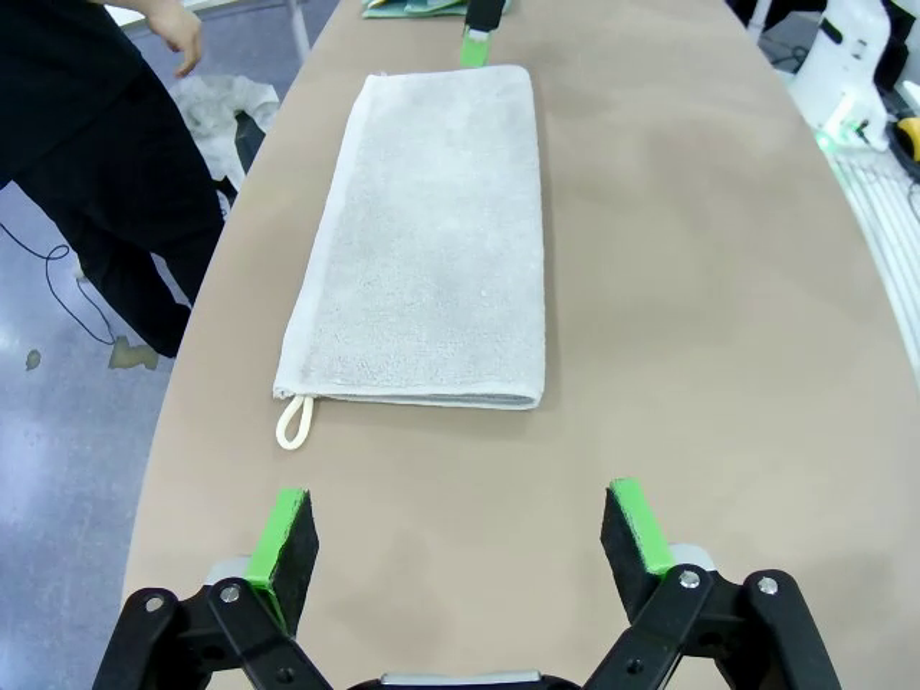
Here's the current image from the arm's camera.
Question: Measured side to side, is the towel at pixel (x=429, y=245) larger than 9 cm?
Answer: yes

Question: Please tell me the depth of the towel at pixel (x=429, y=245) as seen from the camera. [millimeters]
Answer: Somewhere near 389 mm.

